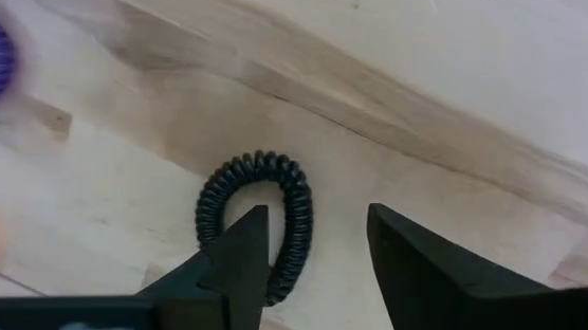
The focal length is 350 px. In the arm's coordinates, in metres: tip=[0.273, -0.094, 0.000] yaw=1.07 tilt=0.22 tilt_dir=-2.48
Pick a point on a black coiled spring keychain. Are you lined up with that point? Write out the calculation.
Black coiled spring keychain: pixel (297, 219)
Going straight down, the gripper lands at: (329, 209)
Gap right in the picture ≈ -0.011 m
Gap up in the picture ≈ -0.003 m
Picture right, in the arm's axes = (cos(yaw), sin(yaw)) = (cos(1.07), sin(1.07)) = (0.480, 0.877)
Picture up, in the arm's axes = (-sin(yaw), cos(yaw)) = (-0.877, 0.480)
Move = gap right × picture right + gap up × picture up = -0.011 × (0.480, 0.877) + (-0.003) × (-0.877, 0.480) = (-0.003, -0.011) m
Goal = tip + move = (0.273, -0.094) + (-0.003, -0.011) = (0.270, -0.105) m
Distance to move = √((-0.003)² + (-0.011)²) = 0.011 m
Lined up (within 0.02 m)? 0.011 < 0.02, so yes
